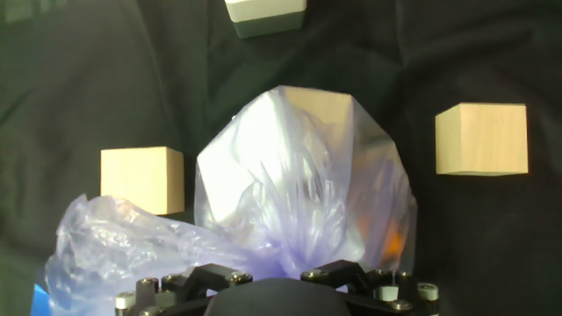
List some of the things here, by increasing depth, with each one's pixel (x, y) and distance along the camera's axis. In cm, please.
- wooden cube: [226, 166]; 30.7 cm
- wooden cube: [471, 139]; 35.3 cm
- wooden cube: [152, 179]; 35.3 cm

